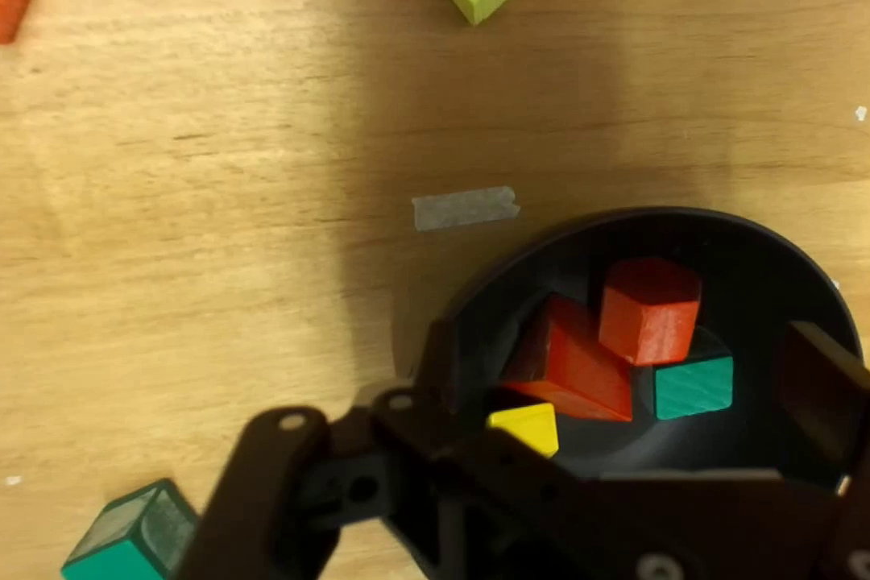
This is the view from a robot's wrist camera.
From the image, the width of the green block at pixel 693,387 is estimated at 3.2 cm.
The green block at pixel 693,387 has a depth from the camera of 23.3 cm.
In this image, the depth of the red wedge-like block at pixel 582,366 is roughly 22.4 cm.
